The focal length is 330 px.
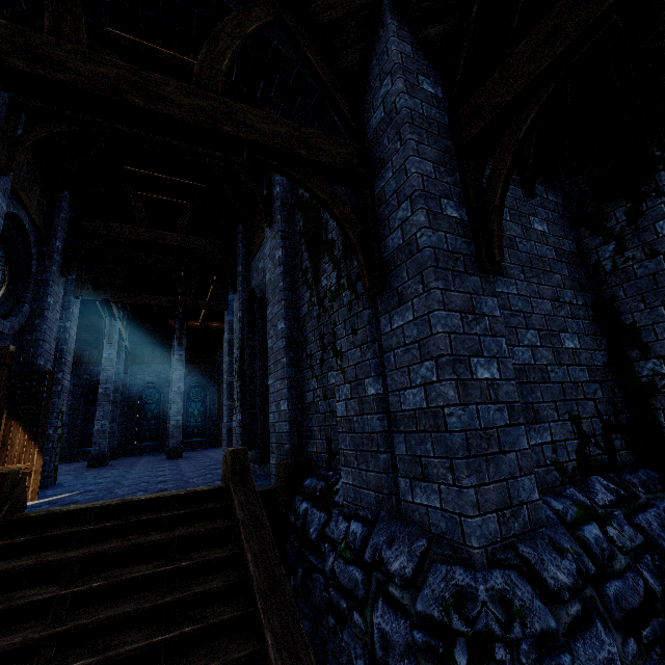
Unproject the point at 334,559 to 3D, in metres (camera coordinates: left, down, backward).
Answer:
(-0.02, 2.34, -3.43)

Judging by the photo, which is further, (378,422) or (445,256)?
(378,422)

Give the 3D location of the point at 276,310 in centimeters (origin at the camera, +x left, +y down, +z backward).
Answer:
(109, -44, -651)

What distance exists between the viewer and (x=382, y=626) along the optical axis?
2.54 meters

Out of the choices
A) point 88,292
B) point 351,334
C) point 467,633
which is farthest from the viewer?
point 88,292

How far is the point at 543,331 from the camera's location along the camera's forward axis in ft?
12.2

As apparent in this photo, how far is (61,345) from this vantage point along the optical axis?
31.0ft

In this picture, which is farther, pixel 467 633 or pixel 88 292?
pixel 88 292

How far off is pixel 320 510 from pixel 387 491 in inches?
55.6

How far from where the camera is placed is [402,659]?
2.34 m

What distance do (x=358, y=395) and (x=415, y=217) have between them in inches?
74.1

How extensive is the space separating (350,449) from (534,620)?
2.03 meters

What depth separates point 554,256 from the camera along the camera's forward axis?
14.0 feet

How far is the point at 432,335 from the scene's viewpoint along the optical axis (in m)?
2.66

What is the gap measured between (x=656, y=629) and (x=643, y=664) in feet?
1.02

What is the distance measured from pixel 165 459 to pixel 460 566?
1637 cm

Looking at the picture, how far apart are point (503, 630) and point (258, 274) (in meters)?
8.58

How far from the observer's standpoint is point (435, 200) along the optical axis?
301 centimetres

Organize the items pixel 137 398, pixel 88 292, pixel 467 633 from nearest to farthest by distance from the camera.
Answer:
pixel 467 633
pixel 88 292
pixel 137 398

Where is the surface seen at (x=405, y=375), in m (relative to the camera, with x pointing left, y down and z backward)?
(-0.65, 0.38, -2.93)

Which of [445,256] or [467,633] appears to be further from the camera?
[445,256]

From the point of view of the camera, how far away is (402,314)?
3018 mm

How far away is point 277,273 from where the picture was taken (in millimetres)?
6574
